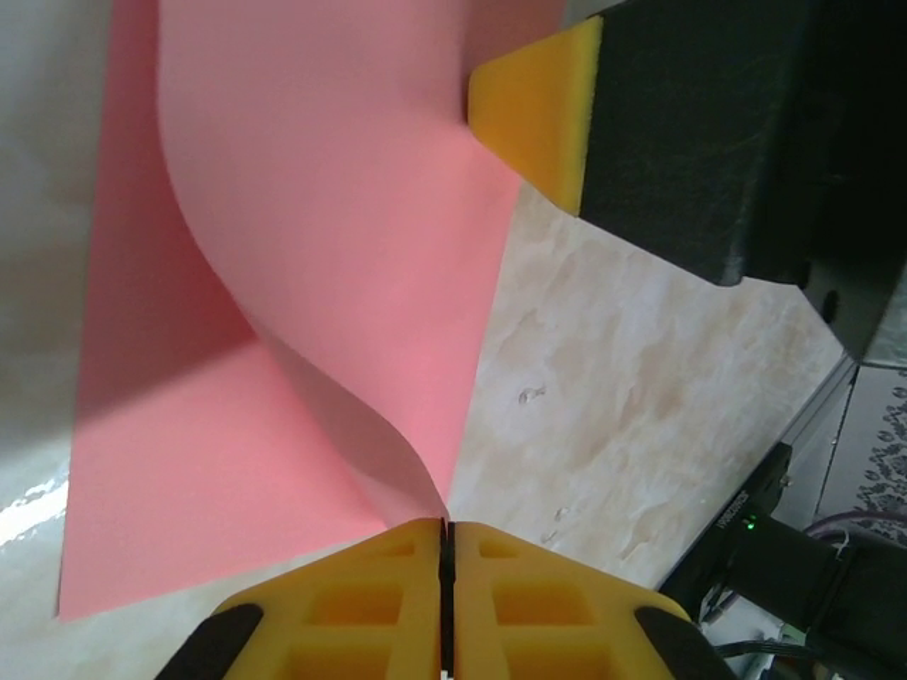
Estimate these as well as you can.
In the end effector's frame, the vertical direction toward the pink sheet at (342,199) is up.
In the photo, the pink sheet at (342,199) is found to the left of the gripper.
